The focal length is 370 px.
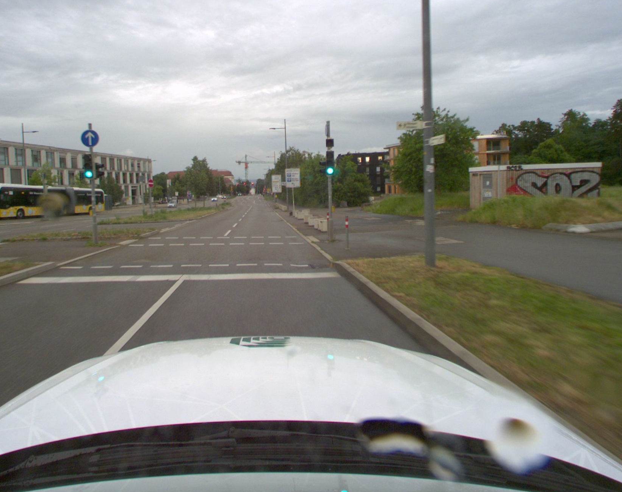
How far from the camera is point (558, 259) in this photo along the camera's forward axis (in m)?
8.48

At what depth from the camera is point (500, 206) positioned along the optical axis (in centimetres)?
1692

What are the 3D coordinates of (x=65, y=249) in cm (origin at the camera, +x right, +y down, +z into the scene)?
(-777, 15, 1071)

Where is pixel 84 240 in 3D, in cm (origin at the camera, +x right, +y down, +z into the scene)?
(-892, -16, 1338)

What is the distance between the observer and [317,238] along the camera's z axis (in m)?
14.4

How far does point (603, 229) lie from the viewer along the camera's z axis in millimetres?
13573

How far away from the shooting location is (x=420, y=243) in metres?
11.7

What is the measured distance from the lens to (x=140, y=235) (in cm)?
1418

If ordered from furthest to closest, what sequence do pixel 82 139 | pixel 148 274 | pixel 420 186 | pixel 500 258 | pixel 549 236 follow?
pixel 420 186
pixel 549 236
pixel 82 139
pixel 500 258
pixel 148 274

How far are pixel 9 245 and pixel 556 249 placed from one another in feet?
55.0

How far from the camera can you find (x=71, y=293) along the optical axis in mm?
5659

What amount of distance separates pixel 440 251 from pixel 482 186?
15.0 metres

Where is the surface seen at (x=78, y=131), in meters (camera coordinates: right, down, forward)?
(-7.70, -3.68, 10.81)

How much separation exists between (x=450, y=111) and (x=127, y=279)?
2538 centimetres

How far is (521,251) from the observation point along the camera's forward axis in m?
9.68

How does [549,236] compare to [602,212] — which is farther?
[602,212]

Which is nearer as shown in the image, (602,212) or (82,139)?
(82,139)

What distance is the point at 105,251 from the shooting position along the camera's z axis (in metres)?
10.5

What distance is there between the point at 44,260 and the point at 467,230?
13.6m

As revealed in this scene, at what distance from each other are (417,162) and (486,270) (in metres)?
20.6

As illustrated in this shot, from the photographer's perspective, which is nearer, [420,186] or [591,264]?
[591,264]

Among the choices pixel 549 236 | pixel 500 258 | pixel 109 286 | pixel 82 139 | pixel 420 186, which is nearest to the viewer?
pixel 109 286

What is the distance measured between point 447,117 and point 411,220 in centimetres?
1040
